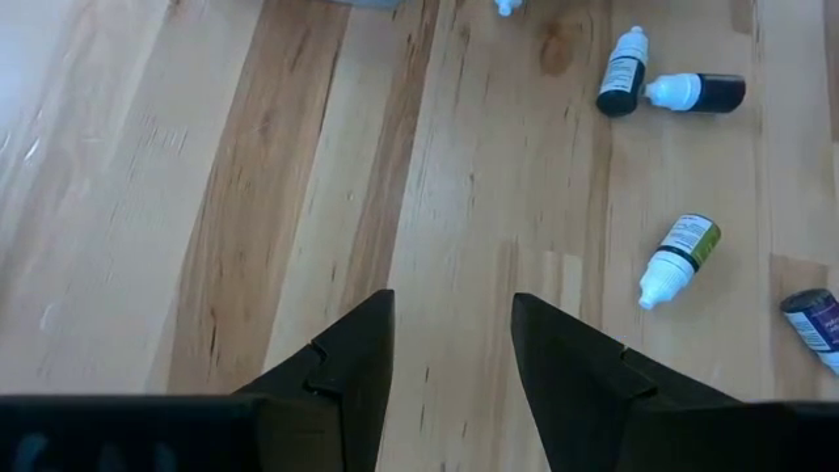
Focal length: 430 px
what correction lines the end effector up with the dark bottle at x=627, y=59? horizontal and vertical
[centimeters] right by 8.9 cm; up by 6.8 cm
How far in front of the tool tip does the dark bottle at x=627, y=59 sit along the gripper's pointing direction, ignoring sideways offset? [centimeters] about 12.7 cm
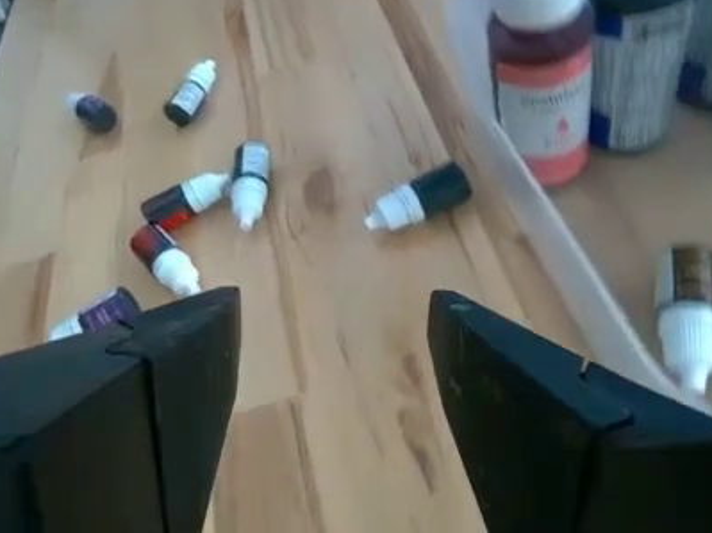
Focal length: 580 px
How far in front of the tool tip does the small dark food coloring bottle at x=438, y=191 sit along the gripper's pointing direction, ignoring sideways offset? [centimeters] about 14.4 cm
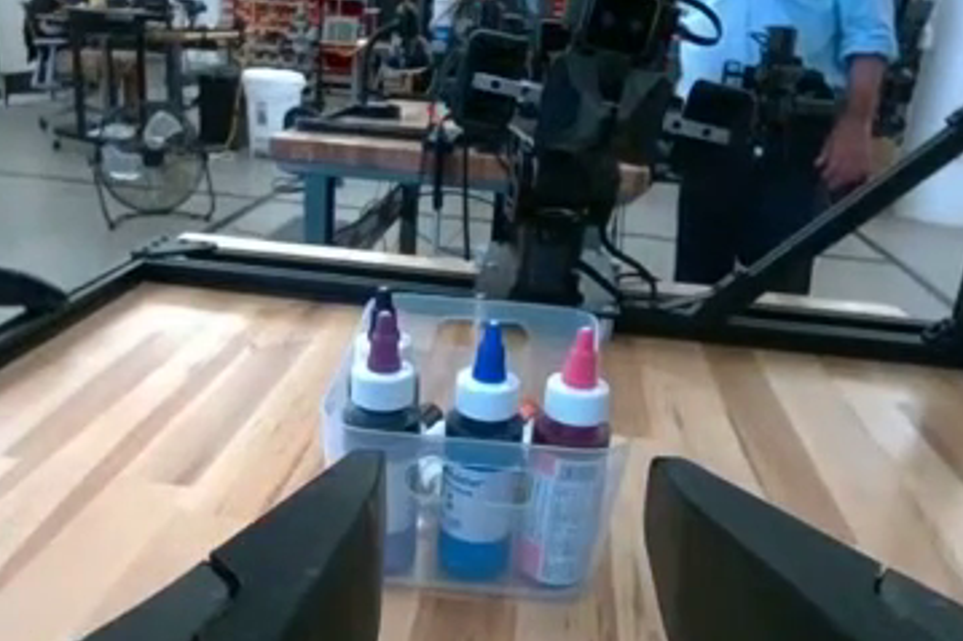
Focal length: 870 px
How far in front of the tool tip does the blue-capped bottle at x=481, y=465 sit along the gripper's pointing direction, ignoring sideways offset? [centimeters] about 22.3 cm
